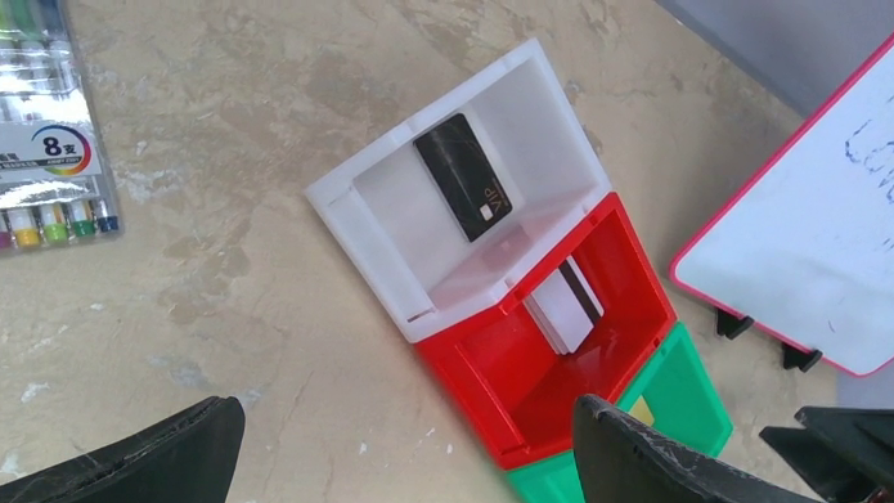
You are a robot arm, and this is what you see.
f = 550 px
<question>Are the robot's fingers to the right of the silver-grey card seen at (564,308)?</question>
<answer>Nope</answer>
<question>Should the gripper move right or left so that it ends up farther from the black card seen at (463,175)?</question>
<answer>left</answer>
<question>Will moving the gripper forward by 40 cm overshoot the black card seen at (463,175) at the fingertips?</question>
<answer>Yep</answer>
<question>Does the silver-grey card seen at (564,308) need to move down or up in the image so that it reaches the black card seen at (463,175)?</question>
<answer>up</answer>
